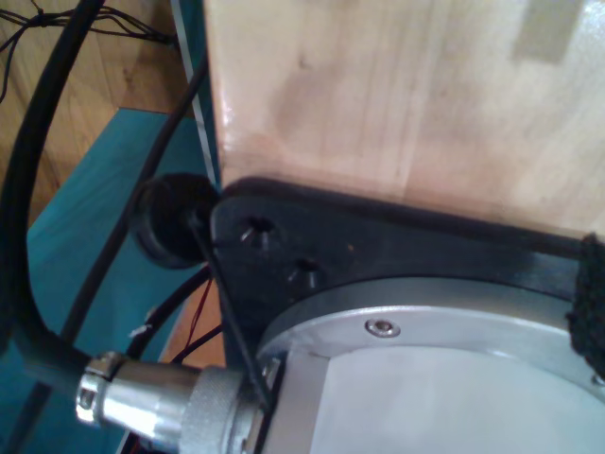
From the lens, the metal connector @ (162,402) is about 15.0 centimeters away.
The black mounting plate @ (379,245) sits 13.4 centimeters from the camera.
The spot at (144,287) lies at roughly 96.9 centimeters from the camera.
